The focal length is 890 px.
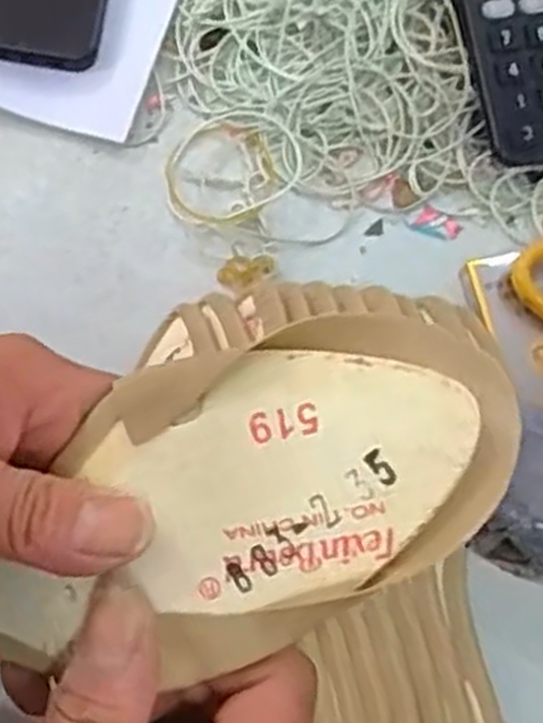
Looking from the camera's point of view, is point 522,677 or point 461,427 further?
point 522,677

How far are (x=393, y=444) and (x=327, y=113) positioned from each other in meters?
0.306

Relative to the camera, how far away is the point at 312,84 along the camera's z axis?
494mm

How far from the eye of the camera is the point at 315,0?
50.0cm

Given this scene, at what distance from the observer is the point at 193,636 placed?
229 mm

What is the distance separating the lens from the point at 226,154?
1.616 feet

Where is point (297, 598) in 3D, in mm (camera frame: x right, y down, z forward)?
(6, 61, 227)

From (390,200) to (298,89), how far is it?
0.079m

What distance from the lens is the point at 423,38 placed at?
0.495 m

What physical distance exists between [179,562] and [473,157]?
1.109ft

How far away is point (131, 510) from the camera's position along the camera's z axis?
22.3cm

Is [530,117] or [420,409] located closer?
[420,409]

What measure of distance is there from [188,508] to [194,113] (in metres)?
0.326

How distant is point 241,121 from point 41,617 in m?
0.328

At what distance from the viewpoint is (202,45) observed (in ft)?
1.658

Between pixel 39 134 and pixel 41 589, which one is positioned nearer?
pixel 41 589

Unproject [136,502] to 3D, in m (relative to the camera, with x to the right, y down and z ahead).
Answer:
(-0.035, 0.037, 0.225)

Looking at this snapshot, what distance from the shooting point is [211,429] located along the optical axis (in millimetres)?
232

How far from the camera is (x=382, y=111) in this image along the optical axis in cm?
49.4

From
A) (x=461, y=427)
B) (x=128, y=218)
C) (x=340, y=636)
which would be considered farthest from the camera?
(x=128, y=218)

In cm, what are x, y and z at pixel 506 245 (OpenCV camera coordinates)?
(12.5, -6.2, 49.3)

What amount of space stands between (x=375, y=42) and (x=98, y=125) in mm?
158

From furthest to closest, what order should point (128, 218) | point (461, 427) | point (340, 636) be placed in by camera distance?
point (128, 218) → point (340, 636) → point (461, 427)
